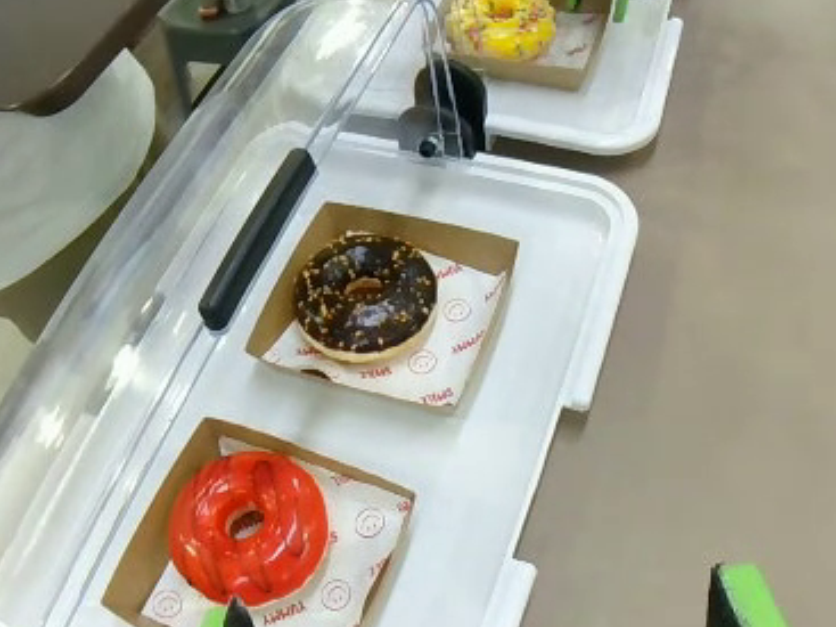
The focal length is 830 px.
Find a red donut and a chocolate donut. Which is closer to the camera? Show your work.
Red donut: at (260, 566), depth ~ 43.0 cm
Chocolate donut: at (367, 288), depth ~ 52.6 cm
Comparison: 43.0 < 52.6
Answer: red donut
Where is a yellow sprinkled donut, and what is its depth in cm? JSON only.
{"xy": [497, 19], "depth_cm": 66.3}
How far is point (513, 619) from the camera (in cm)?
41.5
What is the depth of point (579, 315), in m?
0.524
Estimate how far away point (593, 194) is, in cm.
55.6
